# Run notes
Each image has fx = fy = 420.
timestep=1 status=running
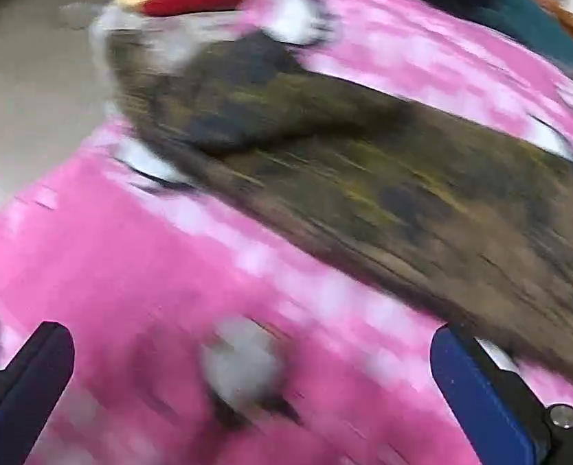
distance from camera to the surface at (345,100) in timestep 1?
199 mm
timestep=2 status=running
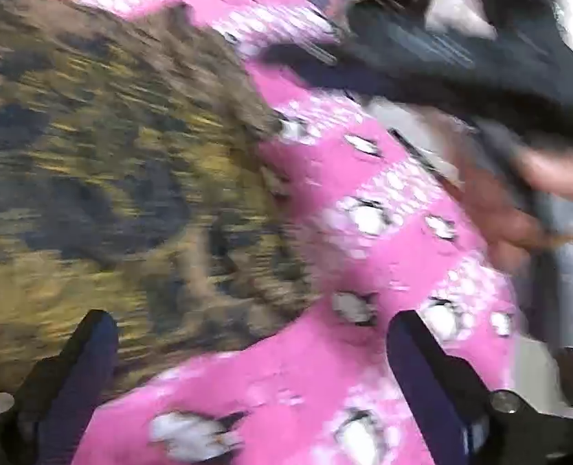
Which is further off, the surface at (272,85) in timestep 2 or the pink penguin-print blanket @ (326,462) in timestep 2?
the surface at (272,85) in timestep 2
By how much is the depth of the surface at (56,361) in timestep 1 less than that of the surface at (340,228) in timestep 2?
297 mm
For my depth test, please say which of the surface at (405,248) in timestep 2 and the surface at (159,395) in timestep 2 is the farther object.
the surface at (405,248) in timestep 2
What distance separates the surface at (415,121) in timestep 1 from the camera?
229 mm
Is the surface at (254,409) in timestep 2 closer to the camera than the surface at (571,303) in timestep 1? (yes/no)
no
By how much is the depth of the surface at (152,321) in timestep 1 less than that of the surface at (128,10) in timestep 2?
280 mm
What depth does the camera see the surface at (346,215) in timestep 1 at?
191 mm
